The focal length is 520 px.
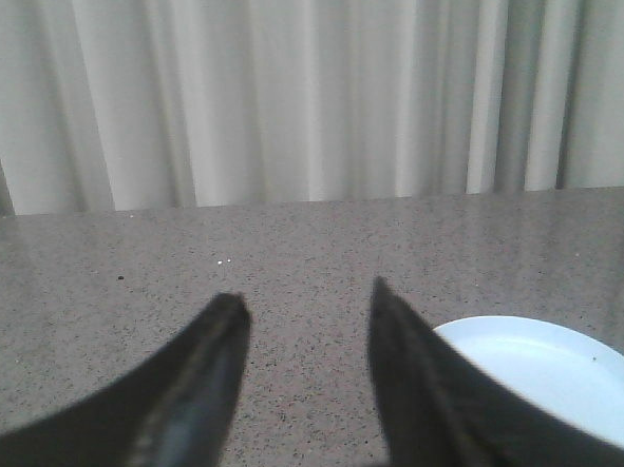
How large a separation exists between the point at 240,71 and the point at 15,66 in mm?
308

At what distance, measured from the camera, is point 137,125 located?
29.74 inches

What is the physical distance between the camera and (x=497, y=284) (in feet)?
1.80

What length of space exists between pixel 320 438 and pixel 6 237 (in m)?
0.58

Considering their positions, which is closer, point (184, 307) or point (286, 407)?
point (286, 407)

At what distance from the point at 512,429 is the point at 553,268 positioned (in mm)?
555

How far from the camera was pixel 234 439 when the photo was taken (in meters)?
0.38

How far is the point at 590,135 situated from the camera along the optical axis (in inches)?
30.07

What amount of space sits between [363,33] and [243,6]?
16.8 centimetres

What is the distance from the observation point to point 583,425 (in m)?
0.37

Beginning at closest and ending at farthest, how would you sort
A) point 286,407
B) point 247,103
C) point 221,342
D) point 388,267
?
1. point 221,342
2. point 286,407
3. point 388,267
4. point 247,103

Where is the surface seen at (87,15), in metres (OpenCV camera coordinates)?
(-0.297, -0.288, 0.677)

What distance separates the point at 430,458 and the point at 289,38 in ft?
2.25

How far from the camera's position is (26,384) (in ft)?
1.48

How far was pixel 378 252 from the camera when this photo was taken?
2.055 feet

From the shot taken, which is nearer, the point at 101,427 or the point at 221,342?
the point at 101,427

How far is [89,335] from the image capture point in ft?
1.68

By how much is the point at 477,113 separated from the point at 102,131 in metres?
0.54

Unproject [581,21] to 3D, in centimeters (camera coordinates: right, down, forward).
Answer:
(36.8, -29.0, 70.3)

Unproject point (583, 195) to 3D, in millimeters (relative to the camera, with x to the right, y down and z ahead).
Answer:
(389, -55, 747)

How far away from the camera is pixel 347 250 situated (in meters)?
0.64

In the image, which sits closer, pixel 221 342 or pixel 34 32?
pixel 221 342

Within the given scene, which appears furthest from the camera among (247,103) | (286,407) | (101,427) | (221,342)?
(247,103)
